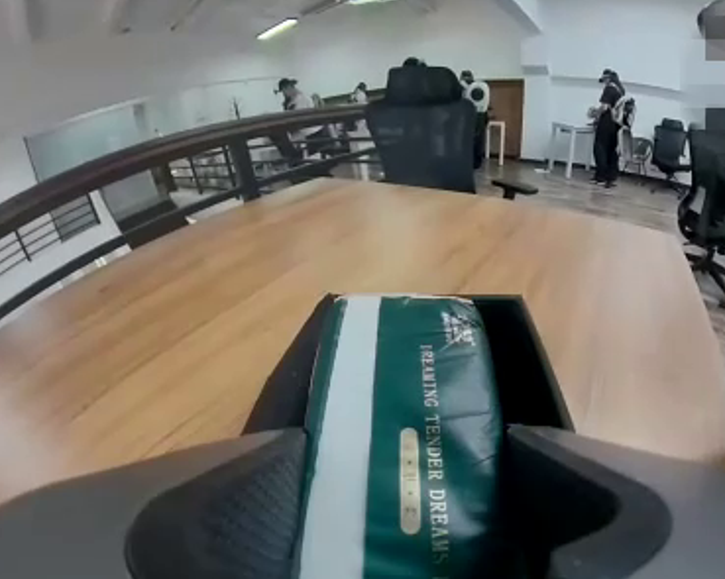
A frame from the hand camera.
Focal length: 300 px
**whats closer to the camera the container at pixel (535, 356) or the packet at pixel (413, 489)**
packet

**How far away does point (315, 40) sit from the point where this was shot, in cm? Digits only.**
489.2

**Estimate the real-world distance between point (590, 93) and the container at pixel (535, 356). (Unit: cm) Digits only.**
527.5

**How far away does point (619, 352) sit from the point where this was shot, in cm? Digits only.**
22.2

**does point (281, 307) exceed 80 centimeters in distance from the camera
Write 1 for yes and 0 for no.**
0

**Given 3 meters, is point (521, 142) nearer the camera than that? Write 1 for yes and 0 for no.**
0

